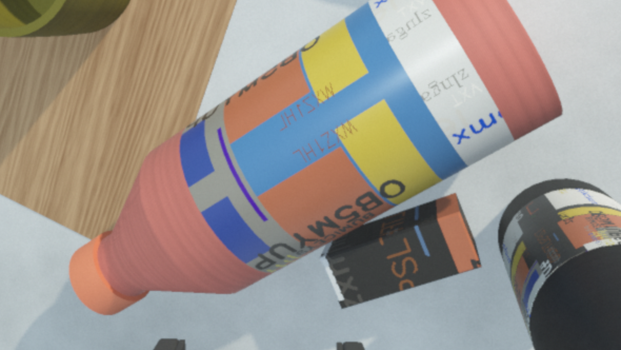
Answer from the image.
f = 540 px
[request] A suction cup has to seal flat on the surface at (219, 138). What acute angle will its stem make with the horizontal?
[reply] 51 degrees
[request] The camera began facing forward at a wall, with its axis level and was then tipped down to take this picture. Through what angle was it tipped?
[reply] 72 degrees
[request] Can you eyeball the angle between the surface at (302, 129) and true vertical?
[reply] 76 degrees
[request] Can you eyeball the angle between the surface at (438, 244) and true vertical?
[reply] 90 degrees
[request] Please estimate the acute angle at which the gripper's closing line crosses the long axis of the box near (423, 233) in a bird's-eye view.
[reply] 25 degrees
